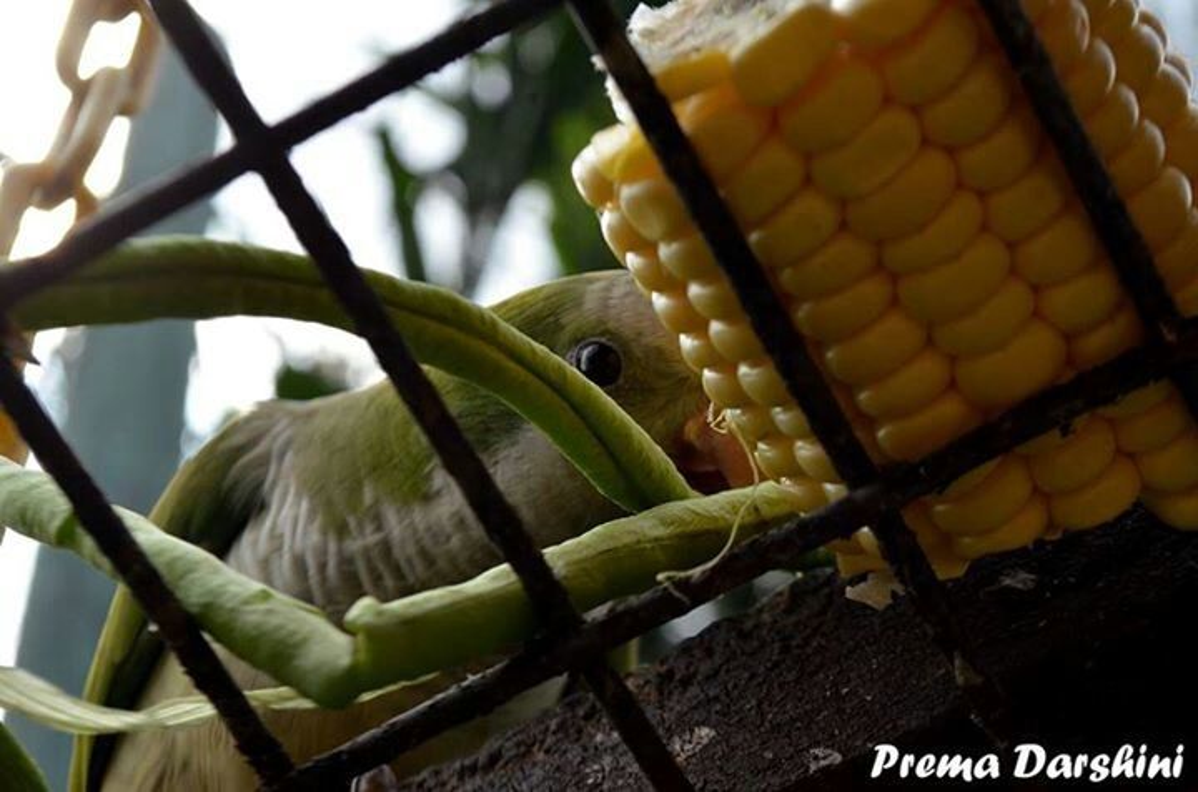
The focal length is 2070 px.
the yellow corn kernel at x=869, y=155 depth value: 19.4 centimeters
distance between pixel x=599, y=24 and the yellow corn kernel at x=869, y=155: 2.9 centimeters
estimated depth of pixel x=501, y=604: 19.4 centimeters
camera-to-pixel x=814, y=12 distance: 19.3 centimeters
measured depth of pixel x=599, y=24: 18.6 centimeters
